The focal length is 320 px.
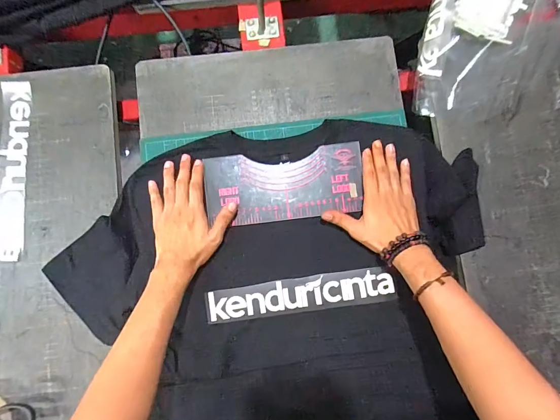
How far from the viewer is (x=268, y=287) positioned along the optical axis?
510 millimetres

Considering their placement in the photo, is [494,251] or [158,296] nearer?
[158,296]

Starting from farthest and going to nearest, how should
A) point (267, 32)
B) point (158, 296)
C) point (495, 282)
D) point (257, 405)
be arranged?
1. point (267, 32)
2. point (495, 282)
3. point (257, 405)
4. point (158, 296)

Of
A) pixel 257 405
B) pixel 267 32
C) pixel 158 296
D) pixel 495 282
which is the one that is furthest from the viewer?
pixel 267 32

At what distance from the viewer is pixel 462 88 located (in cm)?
53.9

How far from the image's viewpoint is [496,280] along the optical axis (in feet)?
1.72

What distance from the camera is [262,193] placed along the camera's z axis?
1.727 ft

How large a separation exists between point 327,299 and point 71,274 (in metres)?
0.41

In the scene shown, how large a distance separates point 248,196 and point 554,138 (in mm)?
534

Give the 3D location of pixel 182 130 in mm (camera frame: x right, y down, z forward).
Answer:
(-163, -133, 542)

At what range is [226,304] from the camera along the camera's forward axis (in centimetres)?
50.7

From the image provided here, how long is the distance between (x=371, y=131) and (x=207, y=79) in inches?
11.49

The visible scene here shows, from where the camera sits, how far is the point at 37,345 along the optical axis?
51.0 cm

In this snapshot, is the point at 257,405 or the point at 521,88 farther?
the point at 521,88

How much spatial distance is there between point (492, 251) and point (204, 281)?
1.523 feet

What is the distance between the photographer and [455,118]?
0.55 metres

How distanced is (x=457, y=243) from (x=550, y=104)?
0.29 metres

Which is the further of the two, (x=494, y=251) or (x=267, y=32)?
(x=267, y=32)

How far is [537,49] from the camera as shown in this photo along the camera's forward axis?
541 mm

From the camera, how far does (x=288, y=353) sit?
1.634 feet

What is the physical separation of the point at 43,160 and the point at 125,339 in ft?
1.16

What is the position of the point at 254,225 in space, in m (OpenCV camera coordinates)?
(-0.041, 0.025, 0.519)

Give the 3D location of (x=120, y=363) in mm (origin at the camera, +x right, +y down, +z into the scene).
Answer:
(-183, 177, 372)
